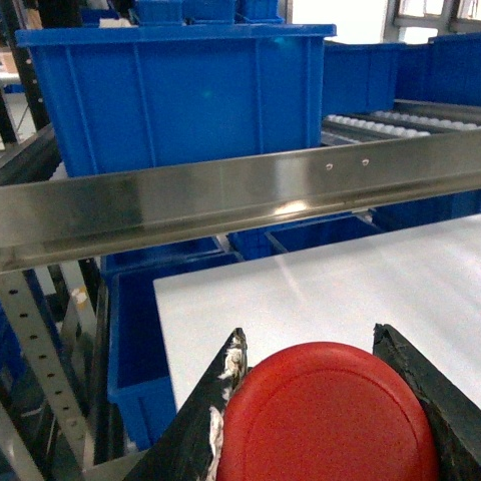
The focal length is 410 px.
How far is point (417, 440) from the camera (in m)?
0.071
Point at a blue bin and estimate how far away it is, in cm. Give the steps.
Pixel: (152, 95)
Endpoints: (46, 103), (320, 96)
Apparent span = √((320 − 46)² + (103 − 96)²) = 274 px
Real span ≈ 31.6 cm
Distance = focal length × real span ÷ apparent span = 410 × 31.6 ÷ 274 = 47.3 cm
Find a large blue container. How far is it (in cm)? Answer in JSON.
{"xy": [139, 386], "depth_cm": 70.6}
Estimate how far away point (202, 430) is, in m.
0.065
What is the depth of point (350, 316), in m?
0.526
